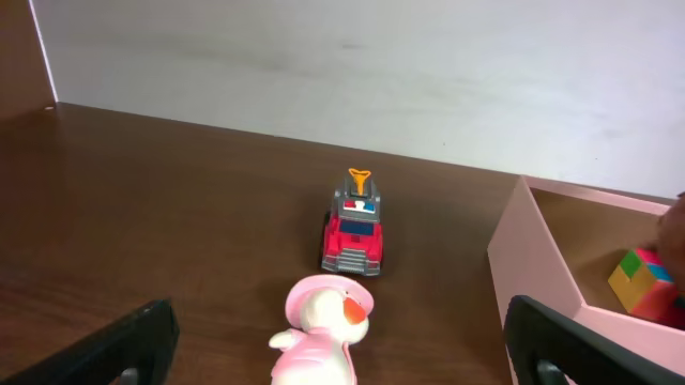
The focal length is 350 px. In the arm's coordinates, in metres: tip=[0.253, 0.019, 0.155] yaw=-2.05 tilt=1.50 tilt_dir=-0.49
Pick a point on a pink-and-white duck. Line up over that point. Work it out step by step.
Pink-and-white duck: at (321, 330)
Going straight down, the gripper lands: below the picture
Gap right in the picture: about 0.003 m
Gap up in the picture: about 0.087 m
Picture right, in the arm's axes = (cos(yaw), sin(yaw)) = (cos(-2.05), sin(-2.05)) = (-0.461, -0.887)
Picture up, in the arm's axes = (-sin(yaw), cos(yaw)) = (0.887, -0.461)
Move = gap right * picture right + gap up * picture up = 0.003 * (-0.461, -0.887) + 0.087 * (0.887, -0.461) = (0.076, -0.043) m
Goal = tip + move = (0.253, 0.019) + (0.076, -0.043) = (0.329, -0.024) m
Length of the move = sqrt(0.076^2 + (-0.043)^2) = 0.087 m
Lined up before the move (within 0.02 m)? 0.087 >= 0.02, so no
